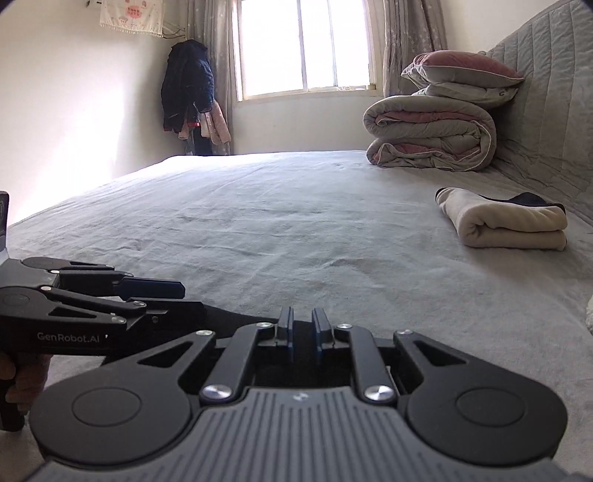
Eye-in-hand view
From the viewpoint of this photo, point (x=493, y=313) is 20.4 cm away.
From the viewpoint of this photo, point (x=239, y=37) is 226.7 cm away.
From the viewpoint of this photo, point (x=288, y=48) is 223.1 cm away.
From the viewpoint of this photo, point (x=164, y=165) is 153.9 cm away.
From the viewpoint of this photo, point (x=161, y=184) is 97.2 cm away.
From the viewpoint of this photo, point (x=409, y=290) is 26.2 cm away.
